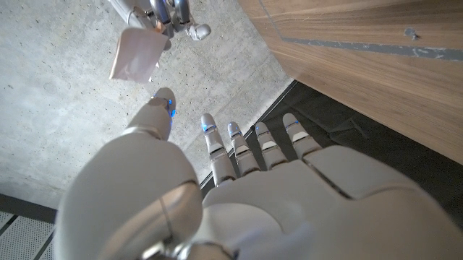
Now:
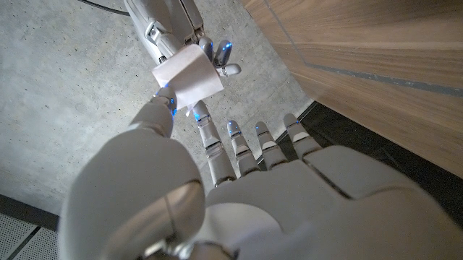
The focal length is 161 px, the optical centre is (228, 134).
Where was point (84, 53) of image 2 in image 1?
[47, 25]
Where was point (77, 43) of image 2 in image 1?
[38, 14]
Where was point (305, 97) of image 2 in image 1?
[285, 76]
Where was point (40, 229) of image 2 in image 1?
[17, 217]
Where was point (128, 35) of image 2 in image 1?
[97, 6]
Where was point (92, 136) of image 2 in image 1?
[67, 119]
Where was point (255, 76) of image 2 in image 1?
[236, 54]
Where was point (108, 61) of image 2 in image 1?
[77, 35]
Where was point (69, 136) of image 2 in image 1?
[39, 119]
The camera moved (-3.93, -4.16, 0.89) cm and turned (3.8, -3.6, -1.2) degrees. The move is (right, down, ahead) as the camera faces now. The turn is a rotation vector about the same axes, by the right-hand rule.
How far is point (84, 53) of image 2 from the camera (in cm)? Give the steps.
Same point in image 1: (47, 25)
Lens distortion: small, but non-square pixels can throw off triangulation
Estimated depth ≈ 67.8 cm
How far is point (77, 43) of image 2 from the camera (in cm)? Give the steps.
Same point in image 1: (38, 14)
Lens distortion: small, but non-square pixels can throw off triangulation
Estimated depth ≈ 66.3 cm
